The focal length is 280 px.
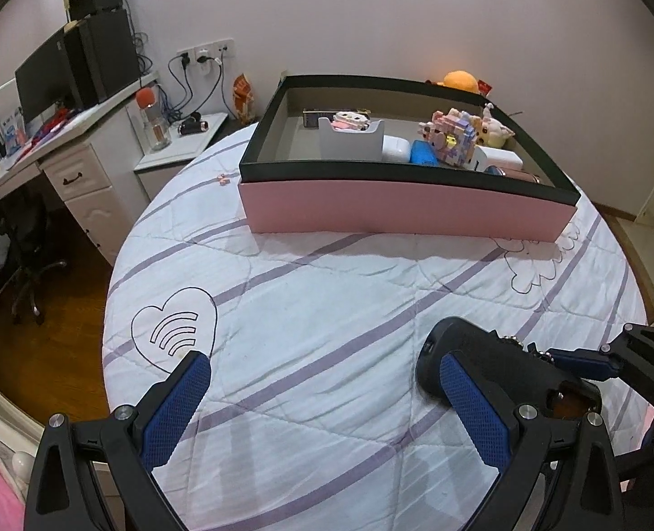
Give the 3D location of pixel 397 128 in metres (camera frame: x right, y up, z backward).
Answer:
(0.088, 0.171, -0.310)

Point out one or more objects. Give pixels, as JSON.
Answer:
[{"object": "monitor", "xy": [49, 89]}, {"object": "chair", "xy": [27, 256]}]

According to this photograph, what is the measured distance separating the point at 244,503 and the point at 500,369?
0.488 feet

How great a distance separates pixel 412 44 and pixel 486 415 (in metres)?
1.25

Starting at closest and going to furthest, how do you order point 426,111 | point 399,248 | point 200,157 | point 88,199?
1. point 399,248
2. point 200,157
3. point 426,111
4. point 88,199

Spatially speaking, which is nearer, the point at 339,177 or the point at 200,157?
the point at 339,177

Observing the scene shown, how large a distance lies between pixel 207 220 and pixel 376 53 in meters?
1.09

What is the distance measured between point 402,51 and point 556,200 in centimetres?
107.2

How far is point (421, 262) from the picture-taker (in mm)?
188

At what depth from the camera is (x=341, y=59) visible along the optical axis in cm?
89.6

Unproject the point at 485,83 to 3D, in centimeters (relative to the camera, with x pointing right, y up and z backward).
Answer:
(69.3, 80.2, -87.7)

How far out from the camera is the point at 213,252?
190 mm

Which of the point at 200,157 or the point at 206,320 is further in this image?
the point at 200,157

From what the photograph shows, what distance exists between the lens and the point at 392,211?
0.618ft

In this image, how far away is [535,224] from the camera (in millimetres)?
189

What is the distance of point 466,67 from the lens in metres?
0.87

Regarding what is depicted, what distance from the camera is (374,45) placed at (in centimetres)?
84.1

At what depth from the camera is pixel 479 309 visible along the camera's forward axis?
164mm
